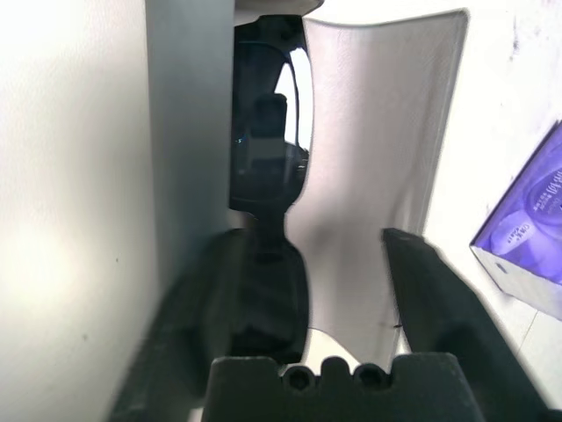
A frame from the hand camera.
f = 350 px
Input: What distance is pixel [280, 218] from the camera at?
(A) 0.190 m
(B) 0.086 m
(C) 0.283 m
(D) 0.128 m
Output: D
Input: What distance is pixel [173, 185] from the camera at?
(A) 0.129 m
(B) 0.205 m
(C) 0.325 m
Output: A
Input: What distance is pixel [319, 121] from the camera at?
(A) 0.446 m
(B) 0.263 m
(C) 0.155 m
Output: C
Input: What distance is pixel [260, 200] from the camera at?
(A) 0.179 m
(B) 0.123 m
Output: B
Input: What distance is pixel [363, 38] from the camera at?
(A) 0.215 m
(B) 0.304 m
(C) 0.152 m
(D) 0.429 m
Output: C
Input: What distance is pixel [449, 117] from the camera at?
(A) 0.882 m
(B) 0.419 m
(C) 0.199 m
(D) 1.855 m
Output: C
